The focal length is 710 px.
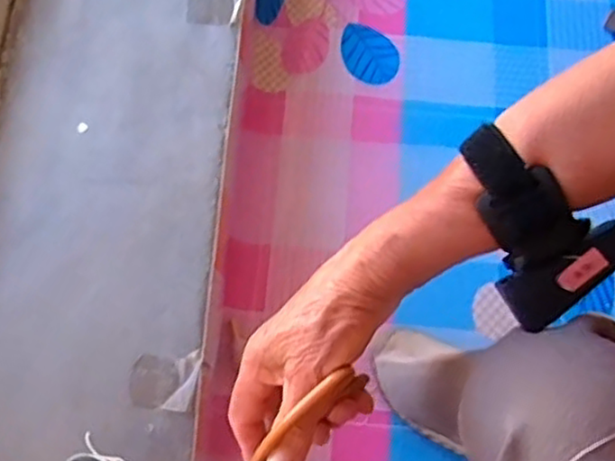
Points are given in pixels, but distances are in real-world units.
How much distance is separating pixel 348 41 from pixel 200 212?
1.105 ft

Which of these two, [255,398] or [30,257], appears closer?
[255,398]

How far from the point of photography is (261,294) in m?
0.75

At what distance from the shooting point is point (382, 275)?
1.128ft

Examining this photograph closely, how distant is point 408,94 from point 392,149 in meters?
0.07

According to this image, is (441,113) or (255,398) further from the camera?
(441,113)

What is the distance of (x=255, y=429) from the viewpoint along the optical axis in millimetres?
388

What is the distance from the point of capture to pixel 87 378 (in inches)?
22.24

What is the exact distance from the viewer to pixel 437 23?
33.83 inches

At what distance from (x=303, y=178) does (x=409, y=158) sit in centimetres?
12.5

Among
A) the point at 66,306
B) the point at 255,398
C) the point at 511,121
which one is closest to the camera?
the point at 511,121

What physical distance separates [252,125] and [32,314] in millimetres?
351

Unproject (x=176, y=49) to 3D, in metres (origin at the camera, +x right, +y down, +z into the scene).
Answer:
(-0.126, -0.174, 0.672)

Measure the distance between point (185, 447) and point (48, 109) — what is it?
335 mm

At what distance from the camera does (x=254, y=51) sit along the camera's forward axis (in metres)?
0.84

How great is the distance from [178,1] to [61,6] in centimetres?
11.5

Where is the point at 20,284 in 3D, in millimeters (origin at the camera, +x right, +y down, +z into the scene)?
(-239, 45, 579)

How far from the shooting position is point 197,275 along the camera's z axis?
0.61m

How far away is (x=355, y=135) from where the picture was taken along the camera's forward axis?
0.82m

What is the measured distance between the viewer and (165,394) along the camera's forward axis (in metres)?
0.57

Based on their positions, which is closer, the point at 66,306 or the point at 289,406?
the point at 289,406

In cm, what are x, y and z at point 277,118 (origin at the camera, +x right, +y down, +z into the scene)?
(-3.5, -13.1, 82.3)

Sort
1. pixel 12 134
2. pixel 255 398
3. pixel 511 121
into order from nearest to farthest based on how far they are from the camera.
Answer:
pixel 511 121
pixel 255 398
pixel 12 134
